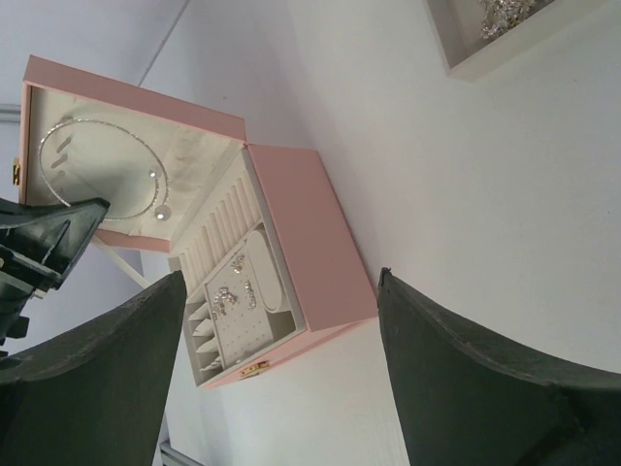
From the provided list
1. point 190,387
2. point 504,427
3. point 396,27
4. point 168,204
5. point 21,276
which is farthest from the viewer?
point 190,387

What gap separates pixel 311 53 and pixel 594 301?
309 mm

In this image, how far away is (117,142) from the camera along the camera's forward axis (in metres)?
0.358

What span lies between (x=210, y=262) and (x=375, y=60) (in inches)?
10.24

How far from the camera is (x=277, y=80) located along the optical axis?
45.1 cm

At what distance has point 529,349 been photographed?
8.9 centimetres

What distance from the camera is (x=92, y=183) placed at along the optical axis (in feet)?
1.278

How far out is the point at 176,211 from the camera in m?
0.470

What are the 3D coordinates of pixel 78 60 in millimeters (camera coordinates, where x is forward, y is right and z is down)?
(705, -409, -303)

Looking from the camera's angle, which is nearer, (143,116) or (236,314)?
(143,116)

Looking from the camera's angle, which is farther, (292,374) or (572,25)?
(292,374)

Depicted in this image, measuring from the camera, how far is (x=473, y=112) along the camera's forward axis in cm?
28.4

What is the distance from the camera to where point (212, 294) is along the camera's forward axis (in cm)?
44.5

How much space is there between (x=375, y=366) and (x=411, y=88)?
0.758ft

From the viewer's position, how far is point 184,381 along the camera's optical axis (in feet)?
2.370

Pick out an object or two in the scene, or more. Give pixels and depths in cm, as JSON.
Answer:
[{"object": "pink box", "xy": [307, 234], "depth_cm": 34.8}]

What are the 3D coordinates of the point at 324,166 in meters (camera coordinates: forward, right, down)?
(0.401, 0.013, -0.063)

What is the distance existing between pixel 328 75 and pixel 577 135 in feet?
0.718
